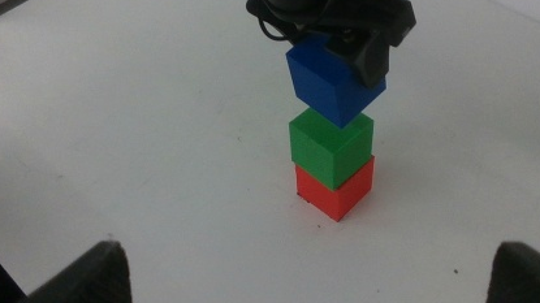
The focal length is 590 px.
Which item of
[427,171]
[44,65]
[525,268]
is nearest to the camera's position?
[525,268]

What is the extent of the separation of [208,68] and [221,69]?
0.050 feet

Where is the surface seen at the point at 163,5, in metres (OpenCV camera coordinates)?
(-0.137, -0.187, 0.748)

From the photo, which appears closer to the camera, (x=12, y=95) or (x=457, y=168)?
(x=457, y=168)

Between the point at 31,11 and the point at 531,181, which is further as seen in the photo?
the point at 31,11

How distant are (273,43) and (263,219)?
247 mm

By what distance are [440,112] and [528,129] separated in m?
0.087

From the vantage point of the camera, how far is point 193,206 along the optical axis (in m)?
0.550

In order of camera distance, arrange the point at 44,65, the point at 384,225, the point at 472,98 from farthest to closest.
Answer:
the point at 44,65
the point at 472,98
the point at 384,225

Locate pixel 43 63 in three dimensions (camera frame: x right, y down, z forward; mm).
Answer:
(-265, -104, 686)

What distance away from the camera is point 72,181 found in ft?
1.883

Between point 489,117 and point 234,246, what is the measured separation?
297 millimetres

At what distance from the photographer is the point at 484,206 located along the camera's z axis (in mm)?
540

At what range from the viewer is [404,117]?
2.008 ft

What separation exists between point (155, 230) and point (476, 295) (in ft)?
0.919

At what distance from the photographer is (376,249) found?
515 mm

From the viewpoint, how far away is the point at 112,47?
0.700m

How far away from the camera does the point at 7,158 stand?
0.597 m

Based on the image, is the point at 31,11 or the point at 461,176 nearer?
the point at 461,176

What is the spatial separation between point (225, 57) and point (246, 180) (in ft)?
0.593

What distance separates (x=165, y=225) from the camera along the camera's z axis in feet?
1.763

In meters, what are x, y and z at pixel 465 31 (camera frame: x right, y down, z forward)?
(0.232, -0.143, 0.699)

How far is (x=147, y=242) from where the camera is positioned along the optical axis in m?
0.527
